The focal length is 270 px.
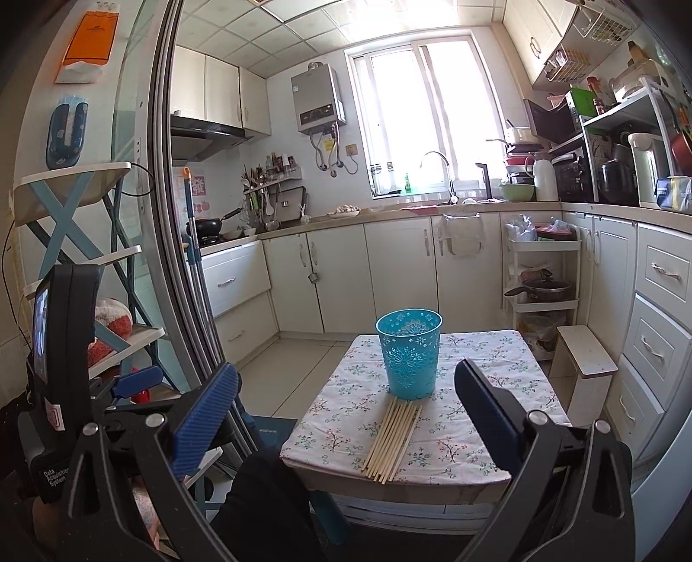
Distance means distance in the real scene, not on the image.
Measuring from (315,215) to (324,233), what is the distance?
24.19 inches

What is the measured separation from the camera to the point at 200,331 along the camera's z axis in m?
0.571

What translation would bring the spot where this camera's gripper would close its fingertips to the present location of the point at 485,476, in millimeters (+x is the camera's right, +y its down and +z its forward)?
(198, 232, 143)

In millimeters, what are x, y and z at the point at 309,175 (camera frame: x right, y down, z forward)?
(-290, -911, 1977)

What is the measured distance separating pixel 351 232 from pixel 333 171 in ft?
2.479

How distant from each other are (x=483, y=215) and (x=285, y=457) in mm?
1298

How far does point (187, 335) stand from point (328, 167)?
1.741 m

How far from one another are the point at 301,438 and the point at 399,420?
0.608ft

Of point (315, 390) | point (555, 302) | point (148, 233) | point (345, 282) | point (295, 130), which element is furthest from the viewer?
point (295, 130)

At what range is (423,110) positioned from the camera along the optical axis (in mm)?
1606

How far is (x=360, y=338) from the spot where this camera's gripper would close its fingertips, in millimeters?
681

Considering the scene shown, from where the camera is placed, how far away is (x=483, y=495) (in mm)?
264

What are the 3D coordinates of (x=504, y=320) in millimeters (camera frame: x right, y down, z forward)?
(808, 156, 1178)

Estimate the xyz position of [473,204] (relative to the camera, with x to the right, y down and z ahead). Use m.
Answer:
(0.636, -0.426, 1.177)

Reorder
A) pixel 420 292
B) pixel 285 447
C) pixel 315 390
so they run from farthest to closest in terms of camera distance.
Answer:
pixel 420 292 → pixel 315 390 → pixel 285 447

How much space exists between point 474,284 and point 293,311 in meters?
1.150

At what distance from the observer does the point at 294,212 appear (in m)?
1.964

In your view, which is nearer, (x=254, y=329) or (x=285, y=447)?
(x=285, y=447)

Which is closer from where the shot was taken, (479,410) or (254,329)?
(479,410)

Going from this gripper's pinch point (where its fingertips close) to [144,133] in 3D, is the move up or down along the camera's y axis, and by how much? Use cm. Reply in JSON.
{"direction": "up", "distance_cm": 39.2}

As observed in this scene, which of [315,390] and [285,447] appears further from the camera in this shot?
[315,390]

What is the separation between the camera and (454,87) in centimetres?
145.6

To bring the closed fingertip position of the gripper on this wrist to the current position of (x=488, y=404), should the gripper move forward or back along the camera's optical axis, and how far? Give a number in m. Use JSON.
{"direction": "back", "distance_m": 0.048}

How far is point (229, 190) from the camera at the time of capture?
2064mm

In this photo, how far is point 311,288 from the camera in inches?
65.50

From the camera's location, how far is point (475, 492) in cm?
26.9

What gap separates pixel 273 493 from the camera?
32.1 cm
